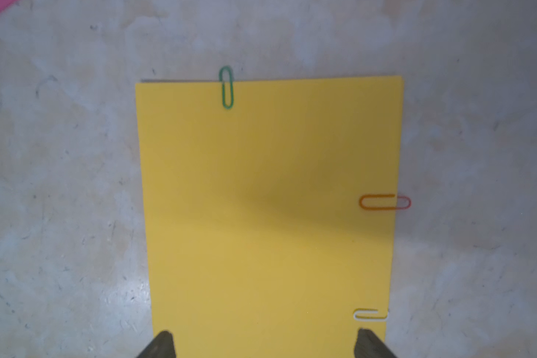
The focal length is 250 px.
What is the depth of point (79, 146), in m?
0.15
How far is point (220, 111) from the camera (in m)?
0.14
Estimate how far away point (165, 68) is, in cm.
13.8
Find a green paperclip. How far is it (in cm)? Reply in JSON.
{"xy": [225, 67], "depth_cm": 13.7}
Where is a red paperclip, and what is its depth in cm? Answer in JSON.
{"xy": [368, 196], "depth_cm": 14.1}
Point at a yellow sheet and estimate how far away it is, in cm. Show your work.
Location: (269, 253)
Opposite edges: (147, 244), (393, 238)
Apparent span = sqrt((393 - 147)^2 + (244 - 238)^2) = 246 px
Physical span: about 14.7 cm
Depth = focal length * physical span / apparent span = 250 * 14.7 / 246 = 14.9 cm
